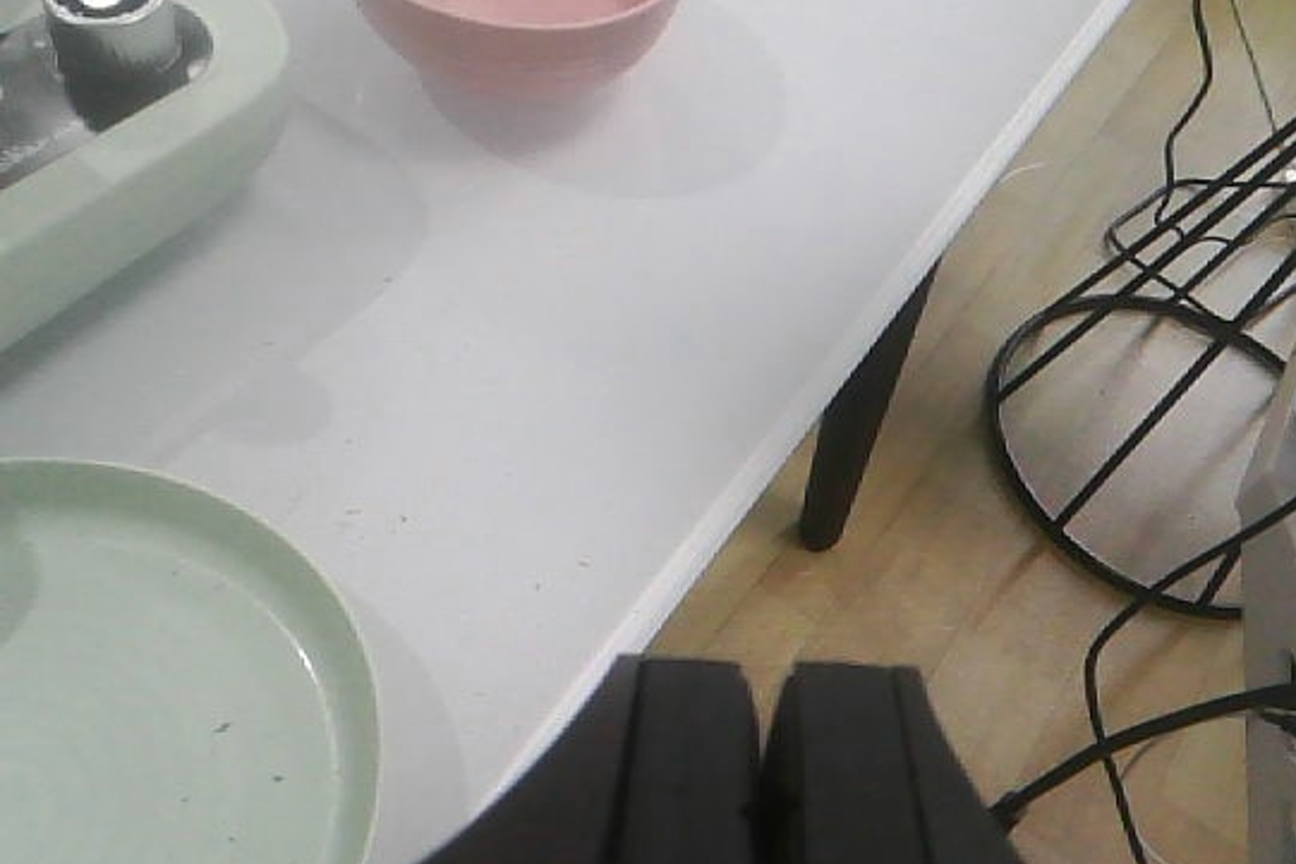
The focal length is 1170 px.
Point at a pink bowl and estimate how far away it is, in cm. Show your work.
Position in the image: (535, 29)
Edge pixels: (374, 28), (662, 28)
Apparent size = 662 - 374 = 288 px
Physical size ~ 9.7 cm
Distance = focal length * physical size / apparent size = 1170 * 9.7 / 288 = 39.4 cm
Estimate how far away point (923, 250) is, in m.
0.461
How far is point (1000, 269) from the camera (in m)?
1.604
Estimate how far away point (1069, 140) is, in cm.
178.4
